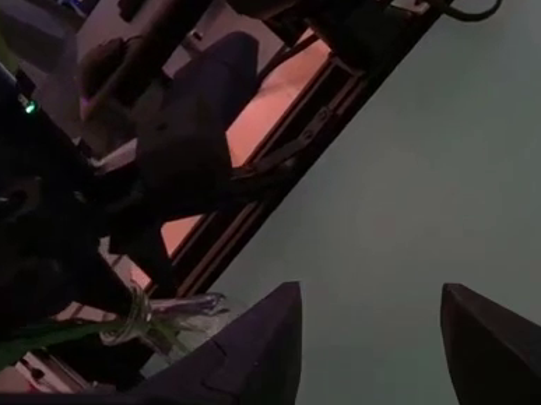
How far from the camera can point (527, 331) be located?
0.073m

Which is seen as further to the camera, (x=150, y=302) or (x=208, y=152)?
(x=150, y=302)

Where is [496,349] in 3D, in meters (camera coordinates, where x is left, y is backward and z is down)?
(-0.039, -0.072, 0.025)

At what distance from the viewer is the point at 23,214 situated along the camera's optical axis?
0.195 m

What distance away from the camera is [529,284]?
0.704 feet

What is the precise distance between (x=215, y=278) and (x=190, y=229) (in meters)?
0.078

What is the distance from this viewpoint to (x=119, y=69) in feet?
2.663

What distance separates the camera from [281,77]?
49.1 cm

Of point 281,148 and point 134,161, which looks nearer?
point 134,161

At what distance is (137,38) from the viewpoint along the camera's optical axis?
0.809m

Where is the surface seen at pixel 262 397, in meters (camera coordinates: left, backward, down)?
(0.001, -0.069, 0.030)

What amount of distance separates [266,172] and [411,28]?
0.163 meters

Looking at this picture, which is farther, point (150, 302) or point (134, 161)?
point (150, 302)

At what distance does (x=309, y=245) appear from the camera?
344mm

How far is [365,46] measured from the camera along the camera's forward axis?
0.353 meters

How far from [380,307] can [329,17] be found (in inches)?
8.32

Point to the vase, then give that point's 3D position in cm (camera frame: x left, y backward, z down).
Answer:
(168, 317), at (7.0, -32.5, 8.1)
